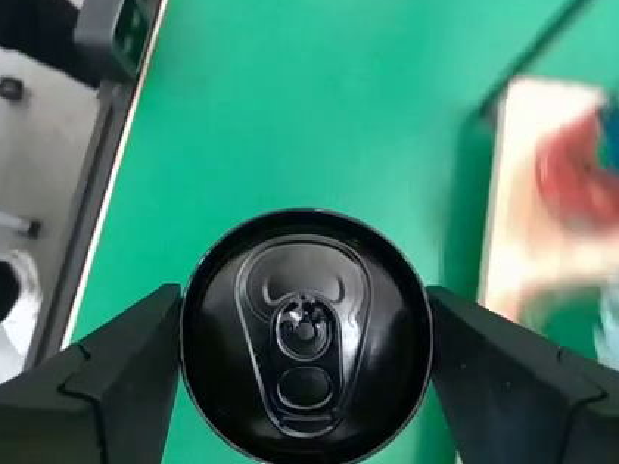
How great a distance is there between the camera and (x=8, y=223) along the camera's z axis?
38.56 inches

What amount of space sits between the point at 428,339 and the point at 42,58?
0.889 meters

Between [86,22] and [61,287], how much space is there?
0.549 ft

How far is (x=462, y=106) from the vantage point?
1.081 feet

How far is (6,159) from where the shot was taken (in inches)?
42.25

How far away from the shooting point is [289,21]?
1.104 feet

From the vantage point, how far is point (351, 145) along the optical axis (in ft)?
1.054

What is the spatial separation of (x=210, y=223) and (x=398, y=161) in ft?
0.426

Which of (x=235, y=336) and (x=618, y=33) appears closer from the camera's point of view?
(x=235, y=336)

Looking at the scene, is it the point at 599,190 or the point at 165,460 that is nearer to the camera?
the point at 599,190

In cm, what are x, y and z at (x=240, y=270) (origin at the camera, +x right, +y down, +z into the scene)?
(-1.5, 0.8, 10.2)

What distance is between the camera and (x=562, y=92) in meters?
0.287

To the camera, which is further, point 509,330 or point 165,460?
point 165,460

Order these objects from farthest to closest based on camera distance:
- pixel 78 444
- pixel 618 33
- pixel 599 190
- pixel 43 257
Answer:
pixel 43 257 > pixel 618 33 > pixel 599 190 > pixel 78 444

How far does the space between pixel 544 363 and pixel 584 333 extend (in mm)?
159

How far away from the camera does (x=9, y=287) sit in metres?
0.861

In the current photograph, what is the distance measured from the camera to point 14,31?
0.694 m

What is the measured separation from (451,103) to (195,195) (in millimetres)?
182

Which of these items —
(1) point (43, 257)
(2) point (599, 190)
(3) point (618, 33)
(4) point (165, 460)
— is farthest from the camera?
(1) point (43, 257)

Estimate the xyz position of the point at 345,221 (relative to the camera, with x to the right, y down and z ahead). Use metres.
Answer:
(0.007, -0.002, 0.104)

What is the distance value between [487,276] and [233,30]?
23.3cm

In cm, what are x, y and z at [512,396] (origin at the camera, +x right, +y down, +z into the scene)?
(3.1, 2.5, 7.6)

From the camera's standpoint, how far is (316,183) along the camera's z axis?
0.315 m
